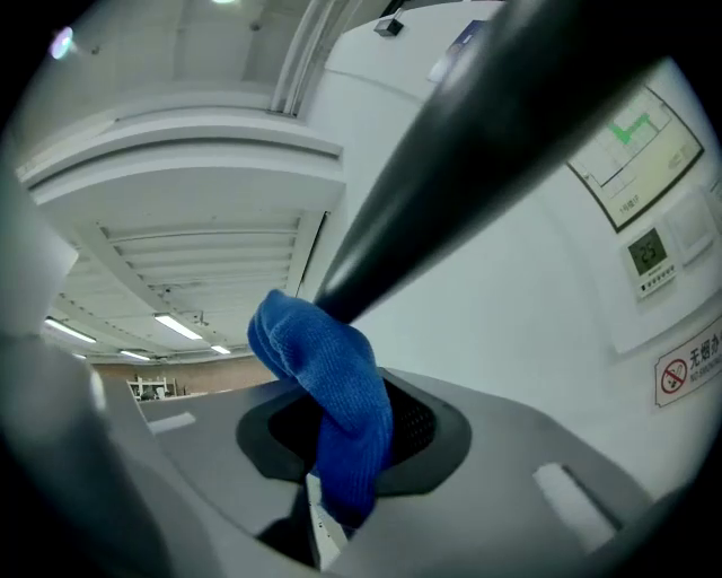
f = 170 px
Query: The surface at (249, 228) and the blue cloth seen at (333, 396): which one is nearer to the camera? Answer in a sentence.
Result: The nearer one is the blue cloth seen at (333, 396).
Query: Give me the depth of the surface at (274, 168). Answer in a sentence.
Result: The camera is 0.686 metres from the surface at (274, 168).
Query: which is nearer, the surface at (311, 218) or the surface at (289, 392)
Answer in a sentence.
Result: The surface at (289, 392) is the nearer one.
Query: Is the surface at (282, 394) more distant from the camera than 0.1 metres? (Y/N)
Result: N
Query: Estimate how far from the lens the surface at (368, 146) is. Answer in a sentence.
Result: The camera is 0.669 metres from the surface at (368, 146).
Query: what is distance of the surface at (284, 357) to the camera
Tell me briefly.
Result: Close to 0.072 metres.
